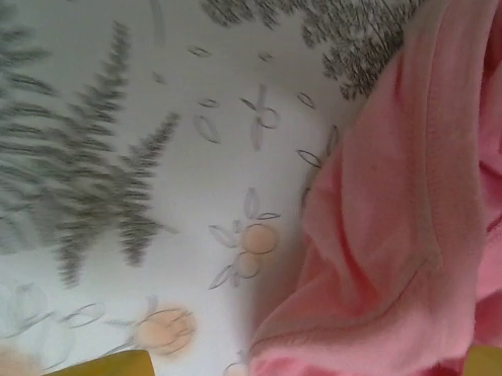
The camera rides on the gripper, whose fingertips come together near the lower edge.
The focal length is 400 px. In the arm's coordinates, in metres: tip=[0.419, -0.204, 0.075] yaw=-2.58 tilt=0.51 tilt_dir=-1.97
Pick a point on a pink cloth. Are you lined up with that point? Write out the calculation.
Pink cloth: at (462, 218)
Spot straight below the gripper: (261, 314)
Gap right in the picture ≈ 0.053 m
Gap up in the picture ≈ 0.030 m
Picture right, in the arm's axes = (cos(yaw), sin(yaw)) = (cos(-2.58), sin(-2.58)) = (-0.846, -0.533)
Picture up, in the arm's axes = (-sin(yaw), cos(yaw)) = (0.533, -0.846)
Move = gap right × picture right + gap up × picture up = 0.053 × (-0.846, -0.533) + 0.030 × (0.533, -0.846) = (-0.029, -0.054) m
Goal = tip + move = (0.419, -0.204) + (-0.029, -0.054) = (0.390, -0.258) m
Distance to move = √((-0.029)² + (-0.054)²) = 0.061 m
Lined up (within 0.02 m)? 0.061 ≥ 0.02, so no
